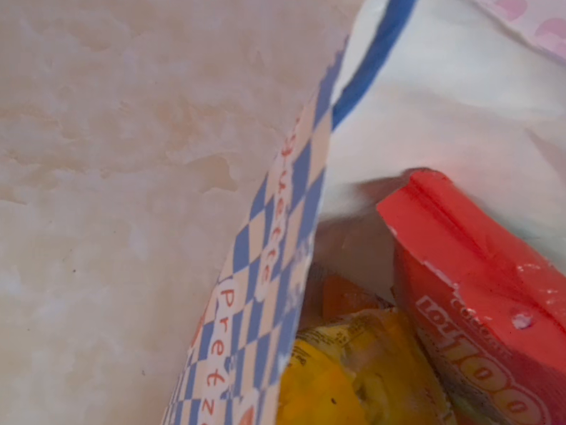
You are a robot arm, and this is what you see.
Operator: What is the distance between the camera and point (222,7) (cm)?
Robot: Roughly 42.5 cm from the viewpoint.
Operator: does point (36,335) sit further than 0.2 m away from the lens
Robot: yes
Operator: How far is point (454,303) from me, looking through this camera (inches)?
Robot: Roughly 7.8 in.
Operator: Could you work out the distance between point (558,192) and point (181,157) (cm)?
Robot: About 25.0 cm, straight-line.
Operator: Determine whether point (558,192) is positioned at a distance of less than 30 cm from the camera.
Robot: yes
